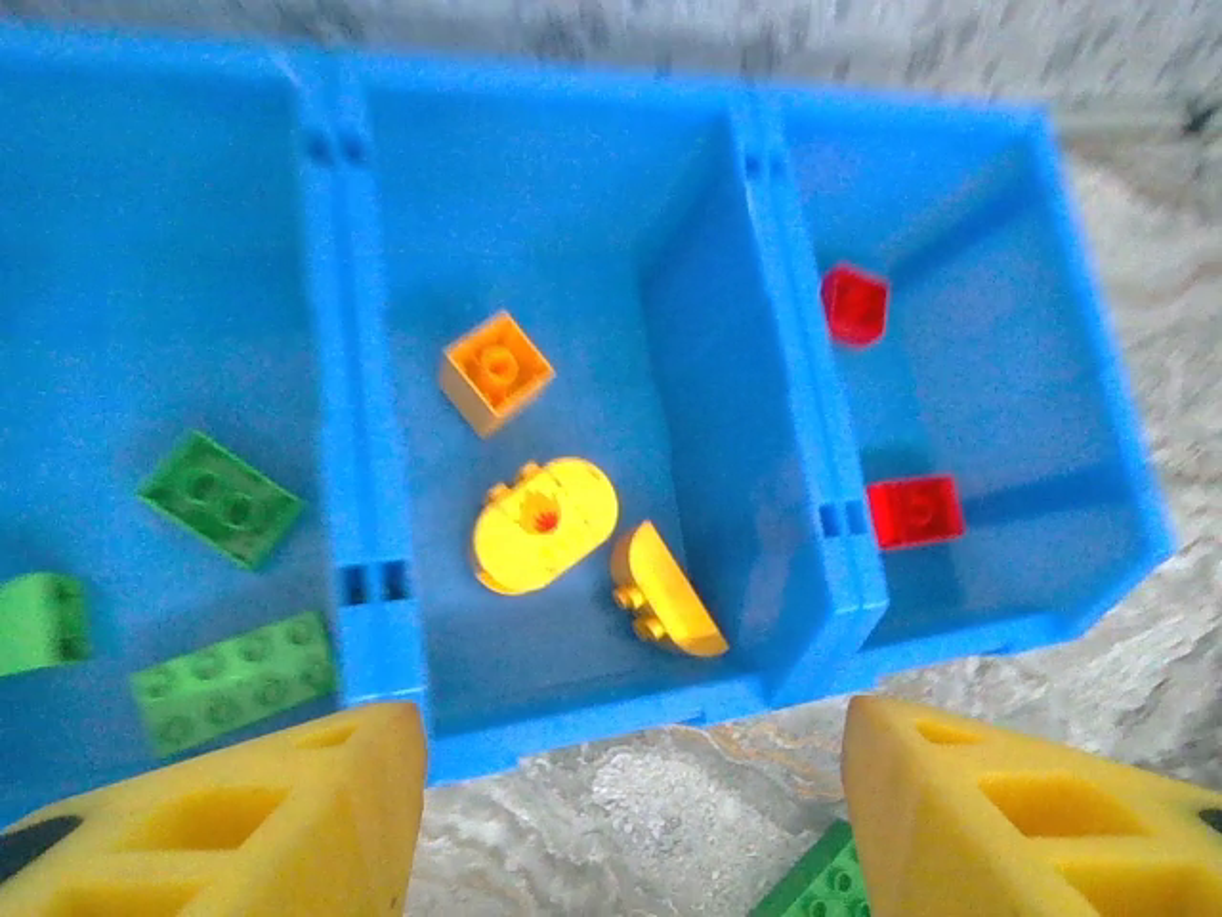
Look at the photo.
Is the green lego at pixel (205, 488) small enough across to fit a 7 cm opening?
yes
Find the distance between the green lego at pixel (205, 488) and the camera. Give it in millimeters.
284 mm
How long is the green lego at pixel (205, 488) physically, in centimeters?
5.1 cm
